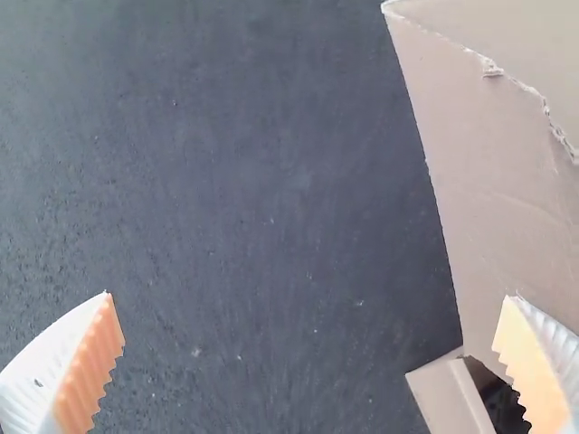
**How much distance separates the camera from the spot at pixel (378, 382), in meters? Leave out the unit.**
0.257

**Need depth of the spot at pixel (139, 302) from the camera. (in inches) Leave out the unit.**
10.6

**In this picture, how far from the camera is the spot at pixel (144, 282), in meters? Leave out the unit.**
0.272

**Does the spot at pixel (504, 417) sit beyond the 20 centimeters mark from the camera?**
yes

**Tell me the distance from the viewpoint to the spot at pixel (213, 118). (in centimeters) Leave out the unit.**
31.1

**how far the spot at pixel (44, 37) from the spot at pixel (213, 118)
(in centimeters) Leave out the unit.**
19.4

